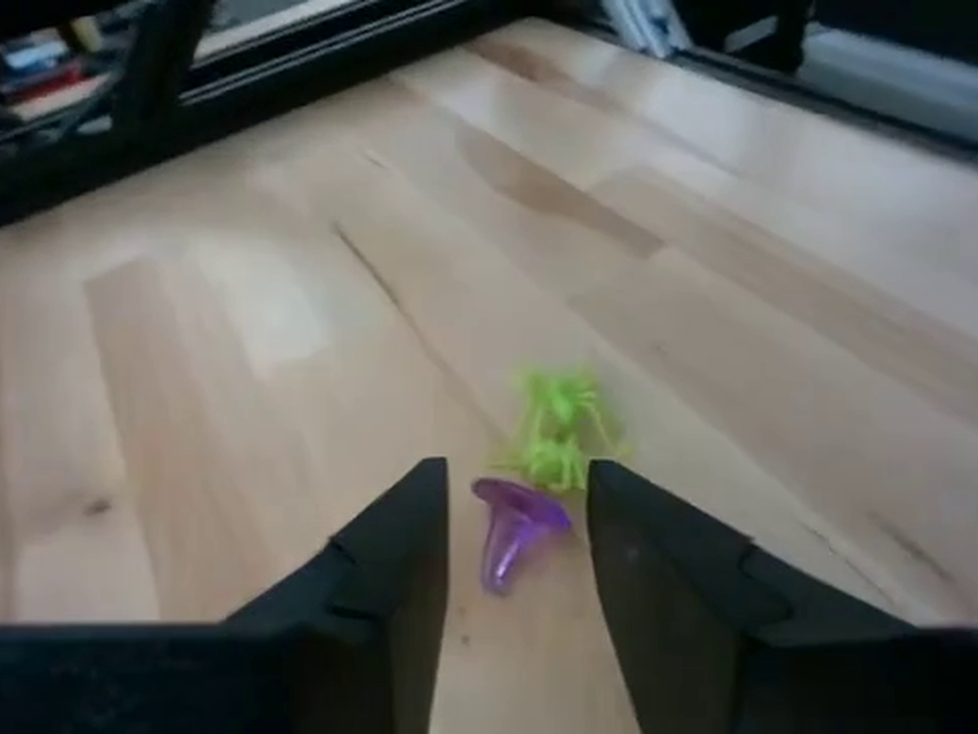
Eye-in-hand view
* **the lime-green spider-like trinket near x=561, y=421 lateral position vs fingertips:** 14 millimetres right
* **forward gap from the fingertips along the approach axis to the lime-green spider-like trinket near x=561, y=421:** 50 millimetres
* **forward gap from the fingertips along the approach axis to the purple cone-shaped trinket near x=512, y=529:** 31 millimetres
* **vertical error from the gripper's centerline to the purple cone-shaped trinket near x=512, y=529, wrist view:** 28 millimetres down
